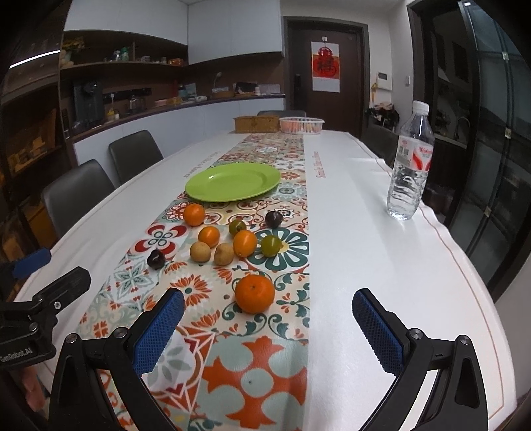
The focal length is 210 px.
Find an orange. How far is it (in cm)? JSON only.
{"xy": [253, 290], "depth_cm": 19.0}
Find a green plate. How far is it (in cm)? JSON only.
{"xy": [235, 181], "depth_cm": 47.3}
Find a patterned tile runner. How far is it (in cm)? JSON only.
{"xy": [231, 368], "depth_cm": 15.1}
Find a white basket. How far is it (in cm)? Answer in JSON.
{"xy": [290, 124], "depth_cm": 103.0}
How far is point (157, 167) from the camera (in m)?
0.672
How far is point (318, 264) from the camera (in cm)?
25.7
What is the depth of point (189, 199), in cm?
42.3
